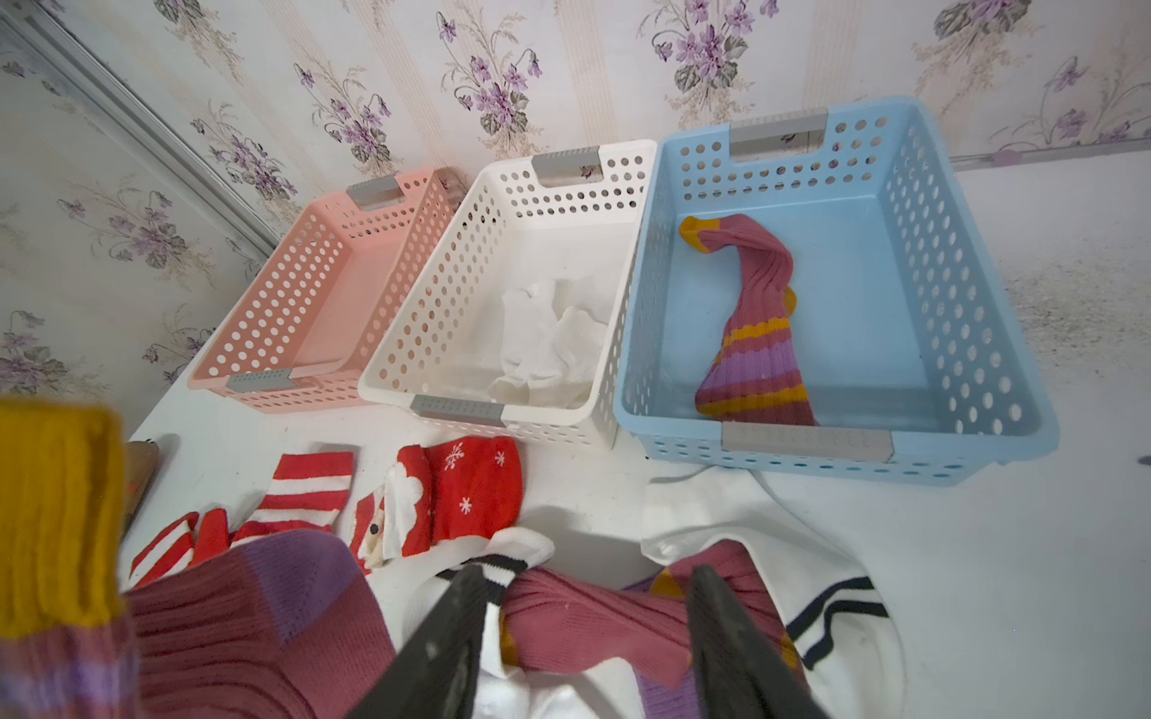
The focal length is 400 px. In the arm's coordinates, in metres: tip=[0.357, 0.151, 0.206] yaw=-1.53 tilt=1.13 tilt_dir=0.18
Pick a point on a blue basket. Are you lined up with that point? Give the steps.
Blue basket: at (917, 365)
Going straight down, the gripper lands at: (664, 639)
Error right in the picture ≈ 0.197 m
Error up in the picture ≈ 0.156 m
Picture right, in the arm's axes = (cos(yaw), sin(yaw)) = (cos(-1.53), sin(-1.53)) = (0.041, -0.999)
Picture up, in the arm's axes = (-sin(yaw), cos(yaw)) = (0.999, 0.041)
Move = error right * picture right + error up * picture up = 0.197 * (0.041, -0.999) + 0.156 * (0.999, 0.041) = (0.164, -0.190) m
New position = tip + move = (0.357, 0.151) + (0.164, -0.190) = (0.521, -0.039) m
Length of the move = sqrt(0.164^2 + (-0.190)^2) = 0.251 m
Lined up (within 0.02 m)? 0.251 >= 0.02, so no
